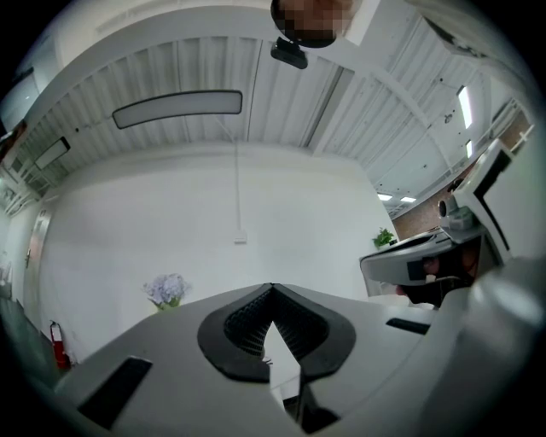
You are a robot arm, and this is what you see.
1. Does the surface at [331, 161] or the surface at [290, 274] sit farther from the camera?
surface at [331, 161]
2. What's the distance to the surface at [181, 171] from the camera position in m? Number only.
1.058
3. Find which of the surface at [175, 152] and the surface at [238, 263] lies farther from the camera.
surface at [175, 152]
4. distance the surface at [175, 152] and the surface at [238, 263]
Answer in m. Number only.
1.422
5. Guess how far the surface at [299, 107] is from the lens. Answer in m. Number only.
1.202
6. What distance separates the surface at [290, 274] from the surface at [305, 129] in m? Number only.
1.699
